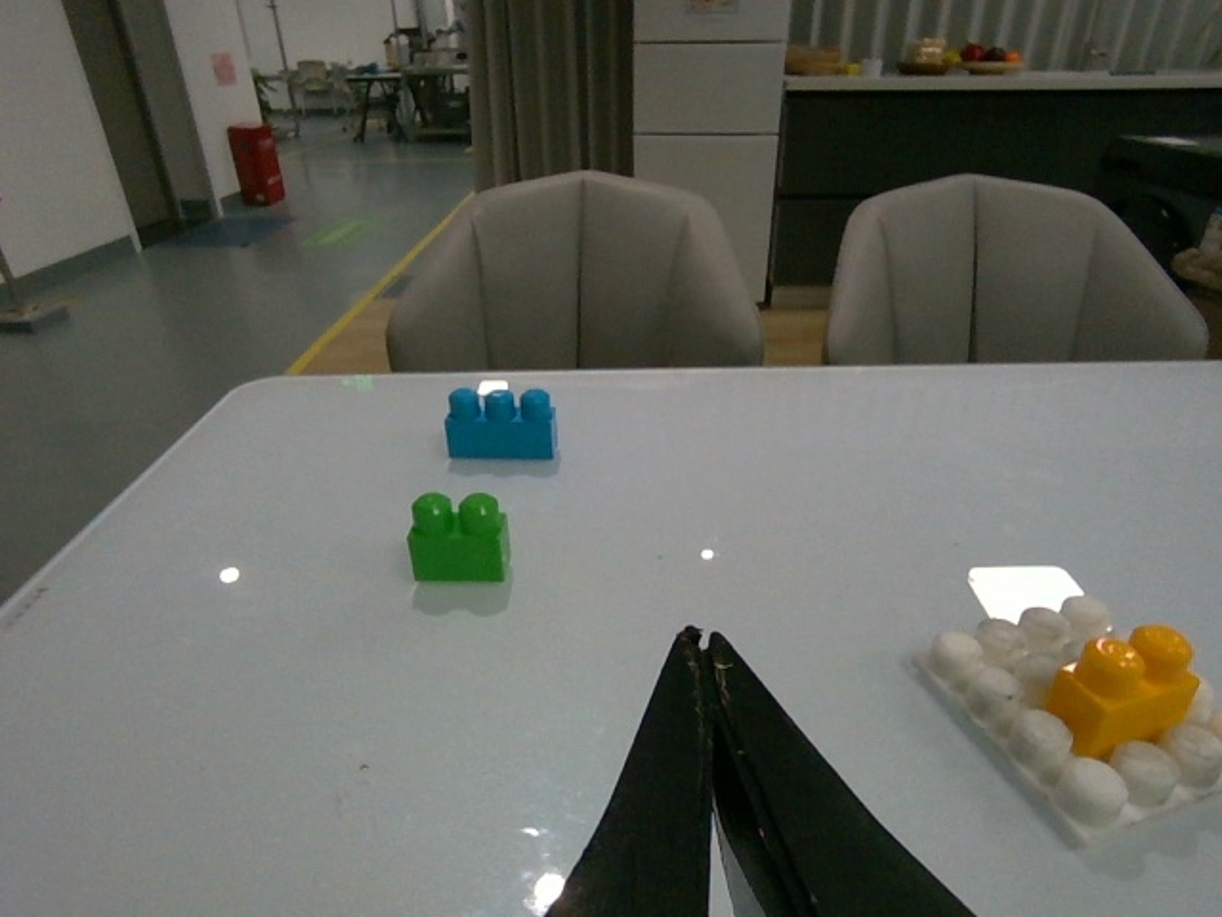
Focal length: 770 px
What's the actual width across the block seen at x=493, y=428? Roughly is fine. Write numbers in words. six centimetres
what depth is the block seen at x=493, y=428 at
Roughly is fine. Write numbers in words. sixty-nine centimetres
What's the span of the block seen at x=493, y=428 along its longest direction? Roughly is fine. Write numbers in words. ten centimetres
